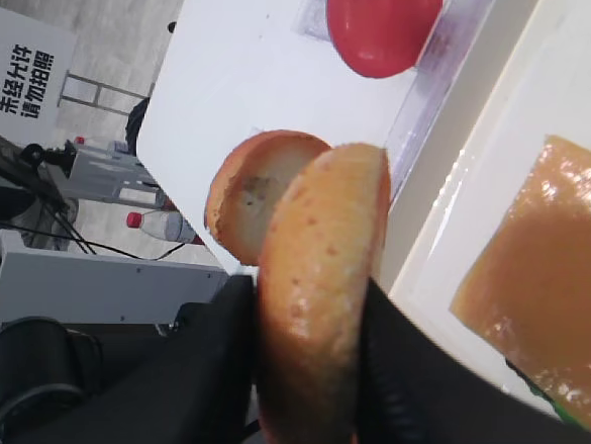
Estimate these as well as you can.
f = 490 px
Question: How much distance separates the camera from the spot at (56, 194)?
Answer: 106.4 cm

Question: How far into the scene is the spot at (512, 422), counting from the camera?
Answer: 6.1 cm

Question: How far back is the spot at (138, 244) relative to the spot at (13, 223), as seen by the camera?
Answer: 165.2 cm

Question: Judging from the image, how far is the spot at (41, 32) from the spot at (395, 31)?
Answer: 243.5 cm

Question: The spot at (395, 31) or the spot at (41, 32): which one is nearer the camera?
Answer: the spot at (395, 31)

